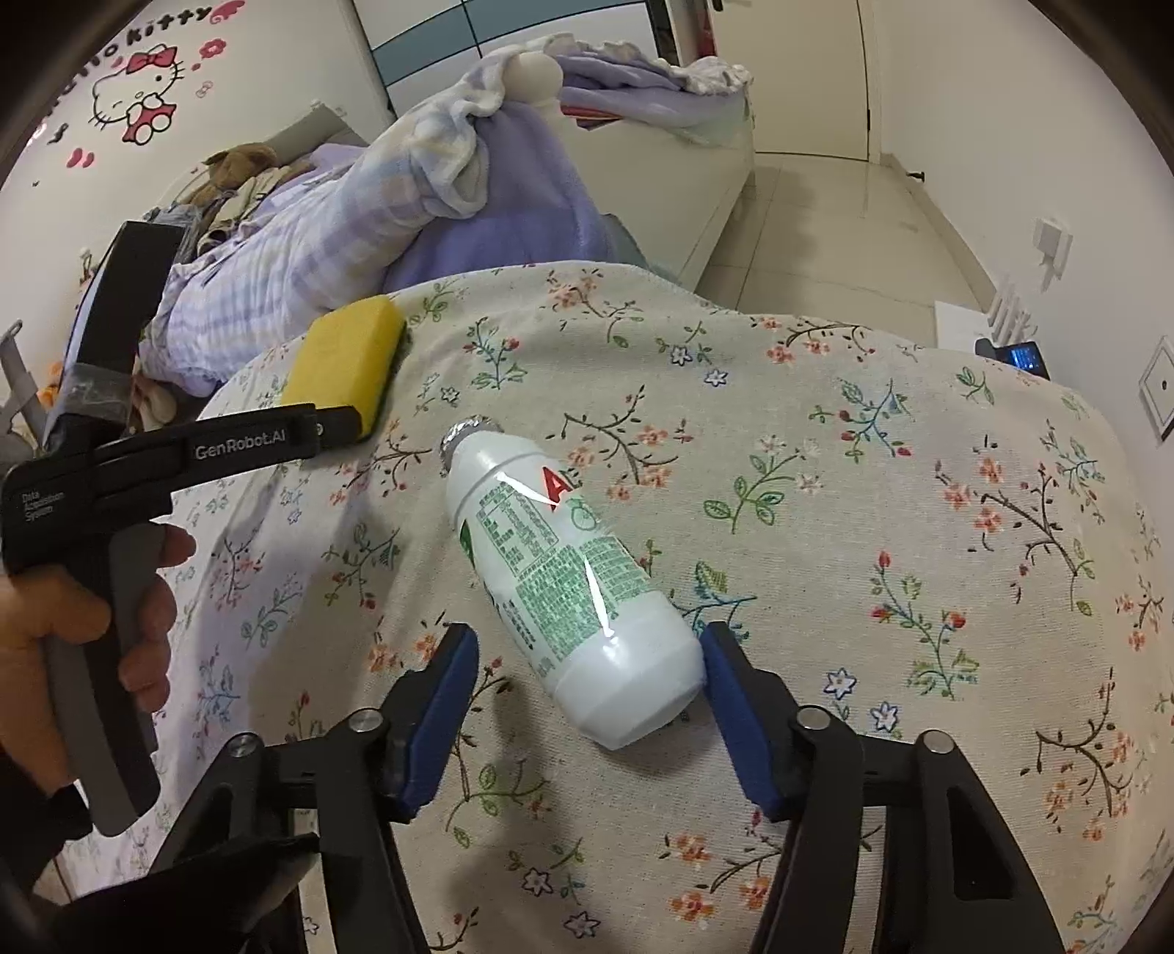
In a depth map where nearer surfaces are rendered brighter, which of the white plastic bottle at pixel (609, 647) or the yellow sponge would appear darker?
=> the yellow sponge
A helper must lay a rope straight from the camera to one object. Which requires the longest rope, the yellow sponge or the white plastic bottle at pixel (609, 647)?
=> the yellow sponge
A puck slides from the yellow sponge horizontally toward the right border of the image. Will it go over the image's central vertical line?
=> yes
To crop away whatever lies beyond the white plastic bottle at pixel (609, 647), on the side opposite the yellow sponge, which edge of the image would you trim, right or left?
=> right
